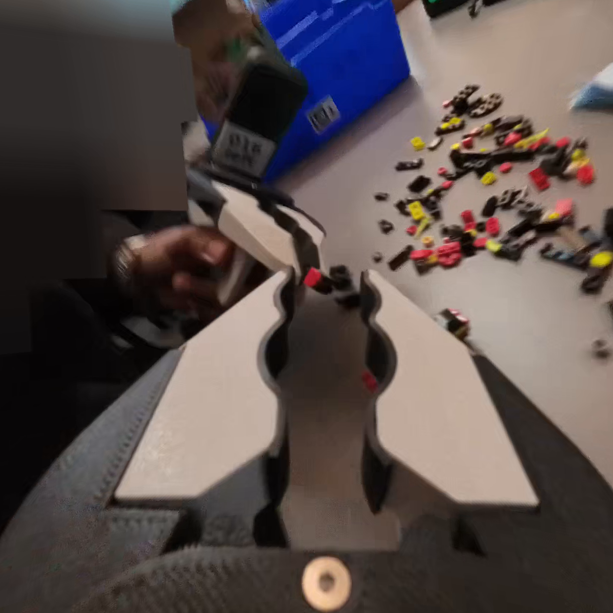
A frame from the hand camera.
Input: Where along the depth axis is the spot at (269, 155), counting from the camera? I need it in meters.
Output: 0.302
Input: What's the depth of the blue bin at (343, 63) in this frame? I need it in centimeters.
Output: 49.6
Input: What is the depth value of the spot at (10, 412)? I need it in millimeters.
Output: 208
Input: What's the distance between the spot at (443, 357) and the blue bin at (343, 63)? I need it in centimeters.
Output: 51.4
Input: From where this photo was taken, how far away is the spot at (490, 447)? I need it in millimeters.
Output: 69
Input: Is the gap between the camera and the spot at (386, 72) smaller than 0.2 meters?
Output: no
